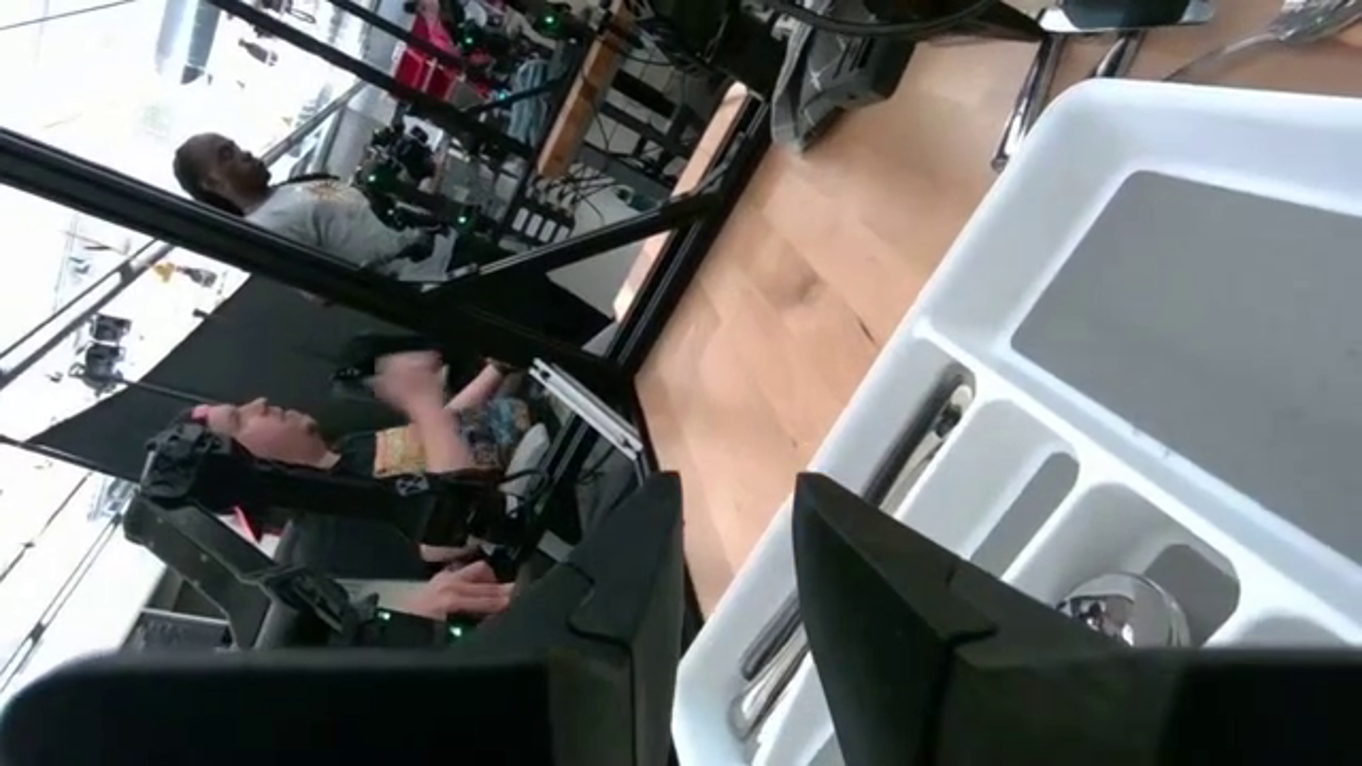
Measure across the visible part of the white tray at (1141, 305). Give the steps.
Actual size ≈ 20.1 cm
Edge pixels: (1085, 84), (1085, 577)
Size in pixels = 577 - 84 = 493 px
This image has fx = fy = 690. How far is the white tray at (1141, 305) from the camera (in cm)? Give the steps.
Depth = focal length * actual size / size in pixels = 690 * 20.1 / 493 = 28.1 cm
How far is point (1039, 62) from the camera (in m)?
0.385
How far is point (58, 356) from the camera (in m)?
3.005
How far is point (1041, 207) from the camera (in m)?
0.318
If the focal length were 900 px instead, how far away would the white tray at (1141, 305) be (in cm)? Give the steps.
Depth = focal length * actual size / size in pixels = 900 * 20.1 / 493 = 36.7 cm
